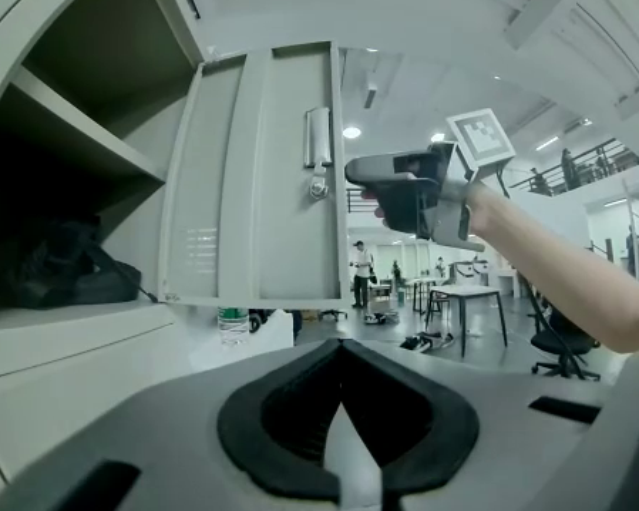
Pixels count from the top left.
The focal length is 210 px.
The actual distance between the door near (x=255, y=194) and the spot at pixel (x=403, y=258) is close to 227.2 inches.
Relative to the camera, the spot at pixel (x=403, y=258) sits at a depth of 218.8 inches.
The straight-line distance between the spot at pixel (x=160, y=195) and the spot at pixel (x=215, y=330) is 11.7 inches.
